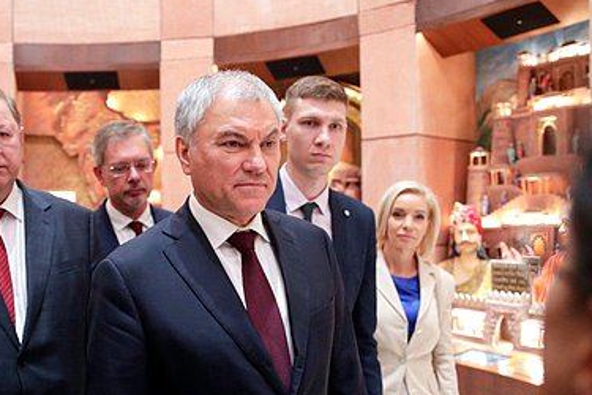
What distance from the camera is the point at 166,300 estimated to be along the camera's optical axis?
151 centimetres

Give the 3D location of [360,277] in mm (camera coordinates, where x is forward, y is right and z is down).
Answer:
(2512, 247, 310)

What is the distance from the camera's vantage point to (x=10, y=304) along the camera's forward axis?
6.73ft

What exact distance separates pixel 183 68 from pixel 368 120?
2311mm

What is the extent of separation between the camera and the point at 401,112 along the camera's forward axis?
20.8 feet

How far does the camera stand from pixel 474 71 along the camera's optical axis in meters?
6.51

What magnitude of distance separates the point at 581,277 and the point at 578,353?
0.05 metres

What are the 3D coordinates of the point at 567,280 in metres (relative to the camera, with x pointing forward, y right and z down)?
(0.42, 0.17, 0.05)

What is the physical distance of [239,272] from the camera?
5.48 feet

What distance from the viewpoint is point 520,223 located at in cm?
567

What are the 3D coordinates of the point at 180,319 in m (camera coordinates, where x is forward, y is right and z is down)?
(1.50, -0.27, 0.29)

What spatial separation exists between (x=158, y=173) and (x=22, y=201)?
7.58 metres

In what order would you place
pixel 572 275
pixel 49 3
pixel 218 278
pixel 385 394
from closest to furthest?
pixel 572 275
pixel 218 278
pixel 385 394
pixel 49 3

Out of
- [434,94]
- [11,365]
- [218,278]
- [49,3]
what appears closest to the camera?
[218,278]

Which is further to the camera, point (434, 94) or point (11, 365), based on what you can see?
point (434, 94)

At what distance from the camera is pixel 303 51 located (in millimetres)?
7046

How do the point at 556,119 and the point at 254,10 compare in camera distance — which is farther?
the point at 254,10

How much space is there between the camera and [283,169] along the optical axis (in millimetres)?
2737

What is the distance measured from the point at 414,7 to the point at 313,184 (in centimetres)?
425

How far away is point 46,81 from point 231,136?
691cm

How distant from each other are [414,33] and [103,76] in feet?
12.2

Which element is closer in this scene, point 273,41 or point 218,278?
point 218,278

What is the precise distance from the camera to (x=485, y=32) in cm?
605
